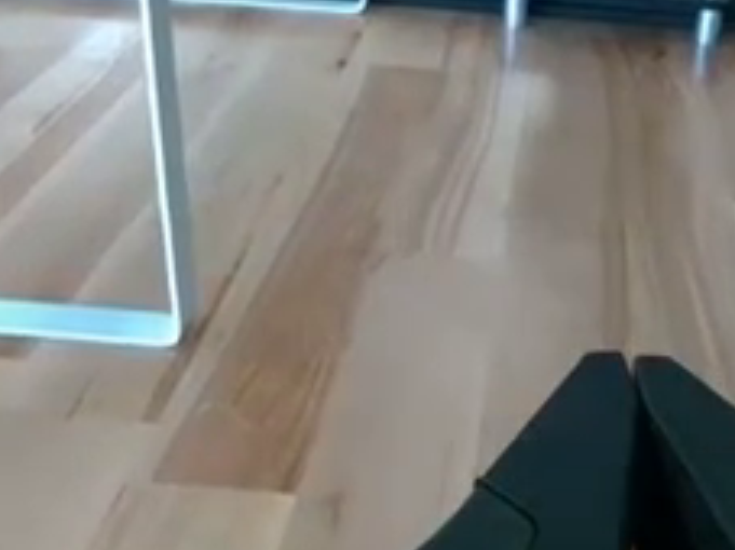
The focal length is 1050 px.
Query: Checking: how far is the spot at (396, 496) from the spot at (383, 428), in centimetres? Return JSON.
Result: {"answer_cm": 2.6}
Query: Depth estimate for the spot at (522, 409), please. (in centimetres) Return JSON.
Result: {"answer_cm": 30.2}
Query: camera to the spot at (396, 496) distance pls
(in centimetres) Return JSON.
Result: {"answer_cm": 27.5}
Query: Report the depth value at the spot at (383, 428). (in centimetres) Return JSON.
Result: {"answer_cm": 29.7}
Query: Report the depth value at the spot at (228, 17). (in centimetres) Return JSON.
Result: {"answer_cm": 57.6}
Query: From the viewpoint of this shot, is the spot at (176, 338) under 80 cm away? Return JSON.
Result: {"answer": true}
